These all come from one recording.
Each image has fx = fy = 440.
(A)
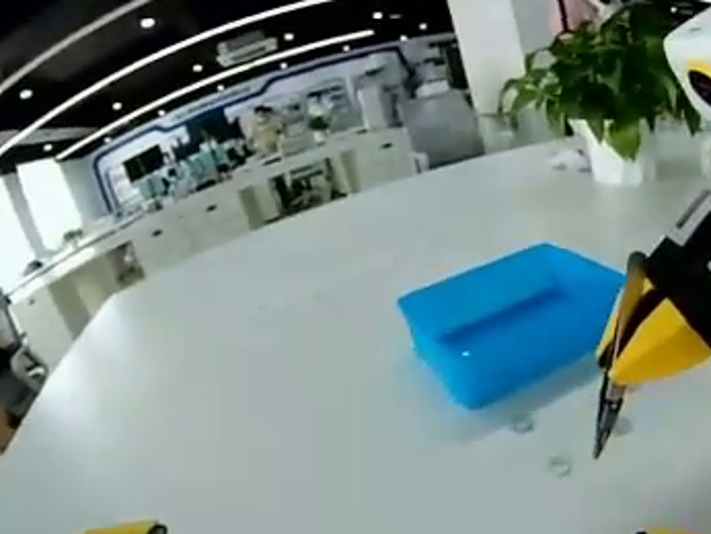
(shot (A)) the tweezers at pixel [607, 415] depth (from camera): 18 cm
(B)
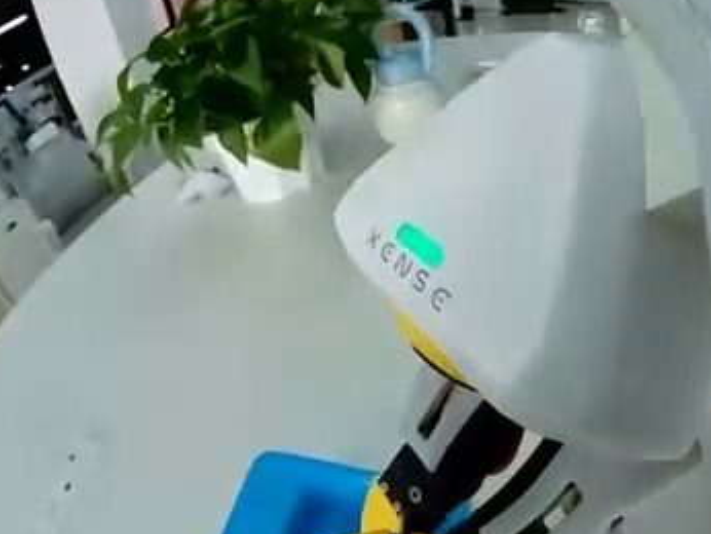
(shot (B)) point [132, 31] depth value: 229 cm
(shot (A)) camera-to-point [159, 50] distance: 415 cm
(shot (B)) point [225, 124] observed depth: 47 cm
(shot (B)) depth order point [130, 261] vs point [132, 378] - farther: point [130, 261]
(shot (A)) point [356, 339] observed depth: 45 cm
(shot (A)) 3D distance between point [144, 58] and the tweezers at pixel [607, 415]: 529 cm
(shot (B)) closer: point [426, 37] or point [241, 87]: point [241, 87]
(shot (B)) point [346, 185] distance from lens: 58 cm
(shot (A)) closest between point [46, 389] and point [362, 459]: point [362, 459]
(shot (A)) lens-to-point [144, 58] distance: 410 cm
